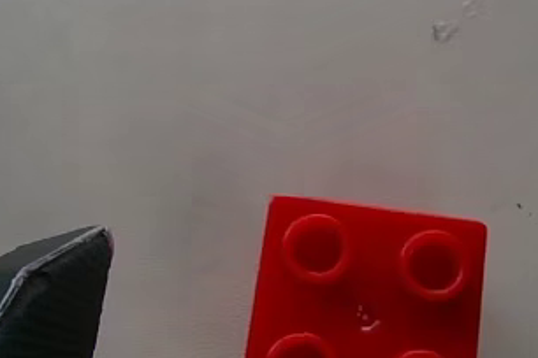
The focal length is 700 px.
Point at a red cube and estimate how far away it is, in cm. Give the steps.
Position in the image: (364, 325)
Opposite edges: (253, 306), (478, 337)
Apparent span = sqrt((478 - 253)**2 + (337 - 306)**2) = 227 px
Actual span ~ 3.2 cm
Depth = focal length * actual span / apparent span = 700 * 3.2 / 227 = 9.9 cm
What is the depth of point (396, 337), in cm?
9.8
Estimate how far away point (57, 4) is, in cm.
13.9
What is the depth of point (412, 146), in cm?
13.1
